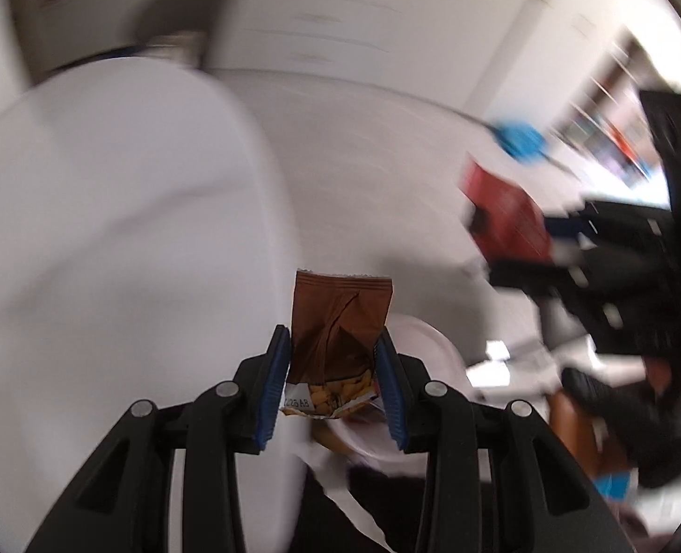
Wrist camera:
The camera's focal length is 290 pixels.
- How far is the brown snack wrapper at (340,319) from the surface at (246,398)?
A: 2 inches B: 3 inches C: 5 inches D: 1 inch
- A
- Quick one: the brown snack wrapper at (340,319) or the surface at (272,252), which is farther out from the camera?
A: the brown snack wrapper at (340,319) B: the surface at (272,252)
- B
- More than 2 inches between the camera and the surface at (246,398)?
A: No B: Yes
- B
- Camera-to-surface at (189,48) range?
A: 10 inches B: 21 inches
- B
